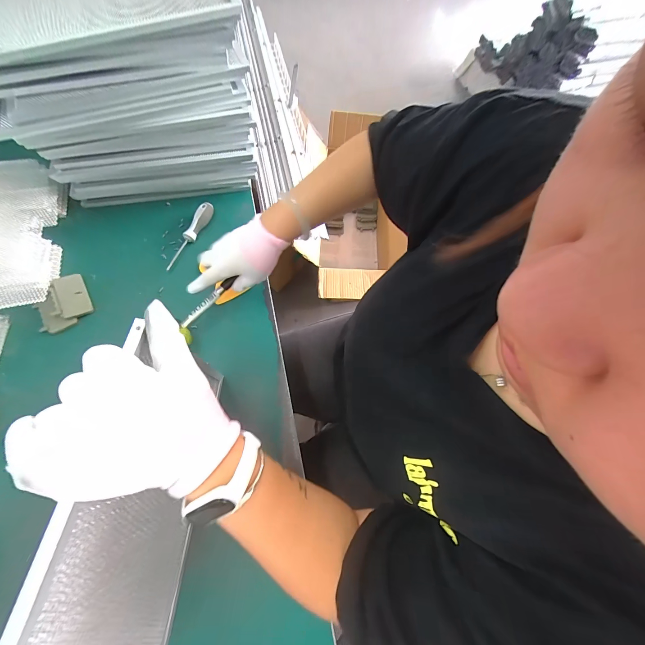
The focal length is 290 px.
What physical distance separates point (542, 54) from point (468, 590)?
2.093 m

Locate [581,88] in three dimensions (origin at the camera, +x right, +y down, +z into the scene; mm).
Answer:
(1267, -1141, 1397)

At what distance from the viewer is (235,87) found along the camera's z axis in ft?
1.534

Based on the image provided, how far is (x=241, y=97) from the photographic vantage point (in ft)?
1.526

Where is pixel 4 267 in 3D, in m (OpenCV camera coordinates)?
(-0.512, -0.089, 0.460)

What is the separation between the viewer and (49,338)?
0.478 meters

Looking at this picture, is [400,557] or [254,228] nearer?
[400,557]

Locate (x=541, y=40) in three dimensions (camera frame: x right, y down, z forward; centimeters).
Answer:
(101.8, -131.1, 132.9)

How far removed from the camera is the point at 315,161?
3.880 ft

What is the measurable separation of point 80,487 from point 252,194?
22.96 inches

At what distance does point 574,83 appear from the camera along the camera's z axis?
52.45 inches

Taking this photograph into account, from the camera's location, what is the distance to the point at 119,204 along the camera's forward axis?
0.570 meters

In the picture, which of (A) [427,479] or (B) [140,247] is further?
(B) [140,247]

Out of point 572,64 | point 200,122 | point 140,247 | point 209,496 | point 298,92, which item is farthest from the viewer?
point 298,92

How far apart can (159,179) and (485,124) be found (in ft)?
1.789

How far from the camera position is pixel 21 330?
483mm

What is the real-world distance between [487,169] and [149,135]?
1.614ft

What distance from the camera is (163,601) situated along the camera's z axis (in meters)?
0.322

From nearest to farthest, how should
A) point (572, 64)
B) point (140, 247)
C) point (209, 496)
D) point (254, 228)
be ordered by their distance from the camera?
point (209, 496) → point (254, 228) → point (140, 247) → point (572, 64)

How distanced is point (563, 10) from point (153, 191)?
1872 millimetres

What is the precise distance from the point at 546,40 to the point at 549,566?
2.057 m

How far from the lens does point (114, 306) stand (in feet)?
1.676

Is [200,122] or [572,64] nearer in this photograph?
[200,122]
